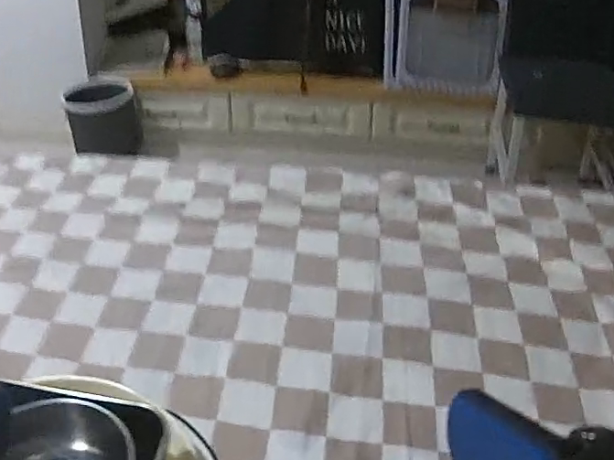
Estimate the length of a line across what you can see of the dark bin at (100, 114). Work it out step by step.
True size ≈ 26.3 cm
Edges: (66, 116), (143, 116)
Size in pixels = 143 − 66 = 77 px
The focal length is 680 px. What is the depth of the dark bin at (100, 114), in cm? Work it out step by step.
Depth = focal length × true size ÷ size in pixels = 680 × 26.3 ÷ 77 = 232.3 cm
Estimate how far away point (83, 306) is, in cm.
57.9
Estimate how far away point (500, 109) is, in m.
2.052
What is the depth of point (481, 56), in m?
2.042
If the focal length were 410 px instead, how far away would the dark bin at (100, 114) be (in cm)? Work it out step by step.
Depth = focal length × true size ÷ size in pixels = 410 × 26.3 ÷ 77 = 140.0 cm
